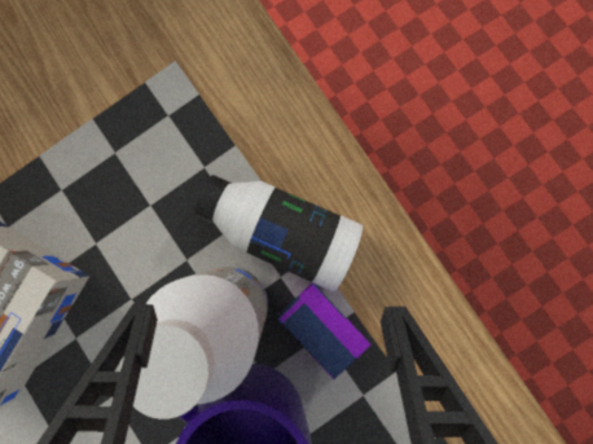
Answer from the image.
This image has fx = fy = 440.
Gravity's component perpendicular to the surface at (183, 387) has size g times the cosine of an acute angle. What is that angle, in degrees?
Approx. 0°
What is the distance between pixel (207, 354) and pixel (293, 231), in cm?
Approx. 12.7 centimeters
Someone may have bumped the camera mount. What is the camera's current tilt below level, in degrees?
Approx. 87°
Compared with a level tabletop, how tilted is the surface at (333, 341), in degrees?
Approx. 0°
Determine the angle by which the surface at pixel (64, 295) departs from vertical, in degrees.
Approx. 0°
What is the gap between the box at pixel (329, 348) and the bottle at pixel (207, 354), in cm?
Approx. 0.8 centimeters
